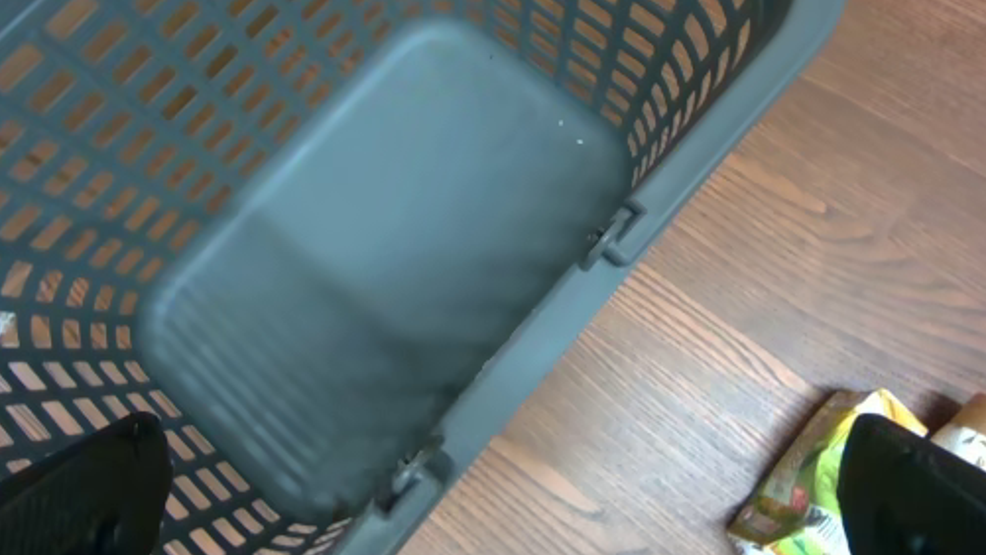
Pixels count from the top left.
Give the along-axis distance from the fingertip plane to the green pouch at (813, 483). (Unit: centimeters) 21.3 cm
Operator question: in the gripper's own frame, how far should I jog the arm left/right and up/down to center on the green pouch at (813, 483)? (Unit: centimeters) 20.0 cm right, 24.5 cm down
